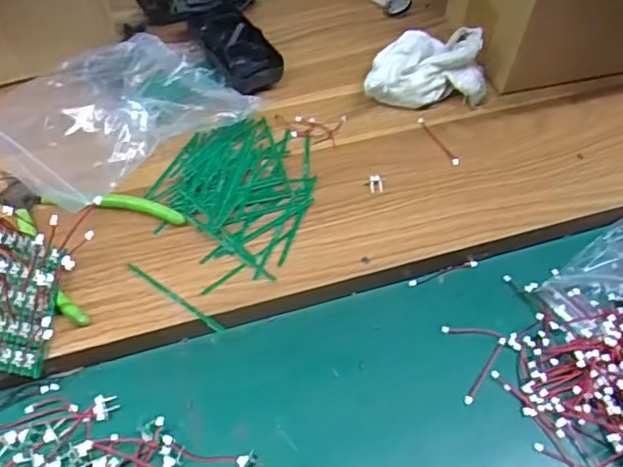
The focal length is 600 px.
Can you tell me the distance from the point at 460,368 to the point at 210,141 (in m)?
0.26

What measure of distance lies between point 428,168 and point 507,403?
193 millimetres

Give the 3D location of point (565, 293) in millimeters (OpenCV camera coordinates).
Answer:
(194, 45, 459)

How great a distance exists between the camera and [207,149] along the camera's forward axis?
0.48m

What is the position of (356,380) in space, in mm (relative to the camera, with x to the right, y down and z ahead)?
(31, 101, 410)

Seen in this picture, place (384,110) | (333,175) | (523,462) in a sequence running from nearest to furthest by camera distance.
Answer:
1. (523,462)
2. (333,175)
3. (384,110)

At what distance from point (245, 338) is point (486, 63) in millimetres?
329

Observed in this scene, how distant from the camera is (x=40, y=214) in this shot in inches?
17.68

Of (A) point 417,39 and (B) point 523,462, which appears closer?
(B) point 523,462

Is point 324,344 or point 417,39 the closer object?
point 324,344

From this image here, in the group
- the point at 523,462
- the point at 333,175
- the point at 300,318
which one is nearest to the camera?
the point at 523,462

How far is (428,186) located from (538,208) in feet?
0.28

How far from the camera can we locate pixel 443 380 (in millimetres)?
415

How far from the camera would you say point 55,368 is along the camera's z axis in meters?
0.39

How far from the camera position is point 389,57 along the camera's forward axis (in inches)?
21.01

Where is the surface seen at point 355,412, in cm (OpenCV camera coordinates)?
(2.9, 11.8, 39.6)

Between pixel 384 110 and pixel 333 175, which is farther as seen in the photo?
pixel 384 110

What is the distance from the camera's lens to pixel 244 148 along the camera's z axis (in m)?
0.49

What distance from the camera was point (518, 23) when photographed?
1.621 ft

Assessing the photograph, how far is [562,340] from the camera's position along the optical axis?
43.0cm

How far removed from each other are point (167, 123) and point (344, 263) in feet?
0.61

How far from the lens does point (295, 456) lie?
378 millimetres

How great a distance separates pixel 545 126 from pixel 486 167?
7.5cm
